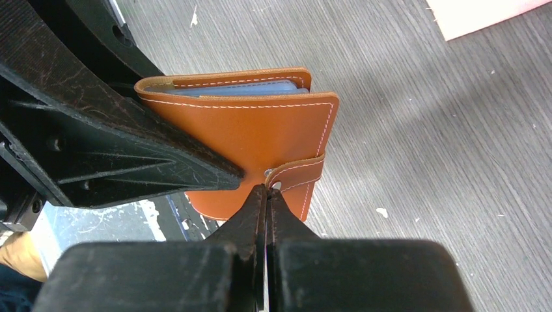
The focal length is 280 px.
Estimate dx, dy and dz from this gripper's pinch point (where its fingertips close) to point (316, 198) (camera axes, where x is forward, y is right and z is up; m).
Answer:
(0.125, 0.046, -0.020)

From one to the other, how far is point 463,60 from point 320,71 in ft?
0.350

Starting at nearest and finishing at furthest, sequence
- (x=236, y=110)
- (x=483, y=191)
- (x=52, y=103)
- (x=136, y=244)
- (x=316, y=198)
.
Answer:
(x=136, y=244)
(x=52, y=103)
(x=236, y=110)
(x=483, y=191)
(x=316, y=198)

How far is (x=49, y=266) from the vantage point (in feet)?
2.074

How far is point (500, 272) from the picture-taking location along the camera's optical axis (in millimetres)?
209

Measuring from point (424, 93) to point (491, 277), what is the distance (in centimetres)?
15.0

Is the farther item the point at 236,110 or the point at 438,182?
the point at 438,182

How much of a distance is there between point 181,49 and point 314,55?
16.7cm

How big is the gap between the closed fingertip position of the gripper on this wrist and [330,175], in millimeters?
127

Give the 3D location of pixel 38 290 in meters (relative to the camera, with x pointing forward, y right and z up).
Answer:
(0.777, -0.654, -0.367)

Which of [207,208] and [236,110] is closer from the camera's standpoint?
[236,110]

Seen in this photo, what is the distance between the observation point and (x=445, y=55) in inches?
7.95

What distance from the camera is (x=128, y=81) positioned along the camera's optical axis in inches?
4.56

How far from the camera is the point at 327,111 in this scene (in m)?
0.119

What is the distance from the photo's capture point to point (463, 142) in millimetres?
206

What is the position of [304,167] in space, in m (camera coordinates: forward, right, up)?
(0.141, 0.016, -0.004)

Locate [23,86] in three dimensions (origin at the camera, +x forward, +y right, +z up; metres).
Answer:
(0.076, -0.068, 0.020)

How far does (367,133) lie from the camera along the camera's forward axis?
9.43 inches

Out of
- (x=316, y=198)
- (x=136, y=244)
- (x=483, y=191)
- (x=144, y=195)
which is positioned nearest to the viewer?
(x=136, y=244)

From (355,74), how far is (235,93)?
155mm

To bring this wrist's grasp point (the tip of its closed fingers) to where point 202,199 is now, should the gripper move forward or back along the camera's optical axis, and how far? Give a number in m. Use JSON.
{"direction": "forward", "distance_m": 0.023}

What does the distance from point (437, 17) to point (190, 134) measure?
19.3 cm

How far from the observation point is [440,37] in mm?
202

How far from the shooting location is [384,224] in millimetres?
246

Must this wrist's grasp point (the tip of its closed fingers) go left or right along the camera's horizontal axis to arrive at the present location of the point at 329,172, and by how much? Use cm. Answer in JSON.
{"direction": "right", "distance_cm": 5.6}

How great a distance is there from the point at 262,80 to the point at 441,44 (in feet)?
0.527
